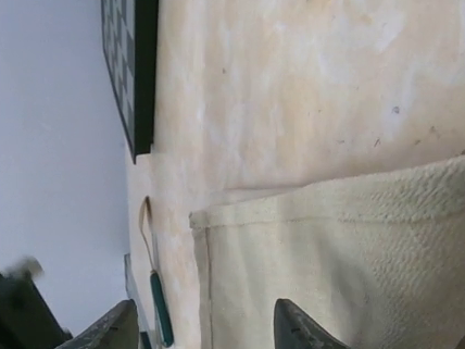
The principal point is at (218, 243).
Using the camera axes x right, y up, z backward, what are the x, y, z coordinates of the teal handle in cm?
(-5.7, -8.7, -50.6)
